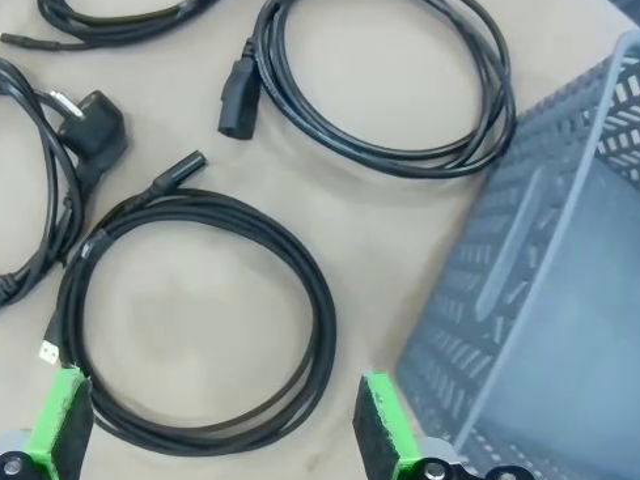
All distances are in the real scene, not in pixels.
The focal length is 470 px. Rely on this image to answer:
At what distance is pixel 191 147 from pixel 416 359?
0.585 feet

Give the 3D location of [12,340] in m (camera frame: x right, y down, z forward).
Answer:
(-0.202, 0.066, 0.263)

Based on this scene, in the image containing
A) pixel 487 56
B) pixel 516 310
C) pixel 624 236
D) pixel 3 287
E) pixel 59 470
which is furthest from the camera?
pixel 624 236

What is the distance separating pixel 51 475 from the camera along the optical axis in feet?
0.28

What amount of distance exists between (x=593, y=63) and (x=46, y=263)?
1.302ft

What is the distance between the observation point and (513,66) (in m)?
0.29

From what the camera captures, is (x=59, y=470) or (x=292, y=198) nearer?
(x=59, y=470)

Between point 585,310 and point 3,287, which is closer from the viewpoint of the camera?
point 3,287

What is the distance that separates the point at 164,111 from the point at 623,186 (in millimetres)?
317

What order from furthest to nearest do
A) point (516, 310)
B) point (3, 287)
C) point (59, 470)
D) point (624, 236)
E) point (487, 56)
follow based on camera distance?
point (624, 236) → point (487, 56) → point (3, 287) → point (516, 310) → point (59, 470)

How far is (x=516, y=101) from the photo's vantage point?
0.29 meters

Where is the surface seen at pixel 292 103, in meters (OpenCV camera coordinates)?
(-0.015, -0.078, 0.265)

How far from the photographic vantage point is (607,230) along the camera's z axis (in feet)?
0.97

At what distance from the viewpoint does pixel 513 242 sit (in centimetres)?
20.2

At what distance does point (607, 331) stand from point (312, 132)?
24.9cm

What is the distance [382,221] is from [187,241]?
11.6 centimetres

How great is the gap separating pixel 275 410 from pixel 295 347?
4.2 centimetres

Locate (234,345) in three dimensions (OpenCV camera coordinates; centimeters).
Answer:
(-5.0, 6.3, 27.6)

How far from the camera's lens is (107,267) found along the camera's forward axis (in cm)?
26.9

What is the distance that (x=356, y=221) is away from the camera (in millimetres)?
281

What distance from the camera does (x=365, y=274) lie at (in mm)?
282

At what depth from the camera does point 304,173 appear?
0.912 feet
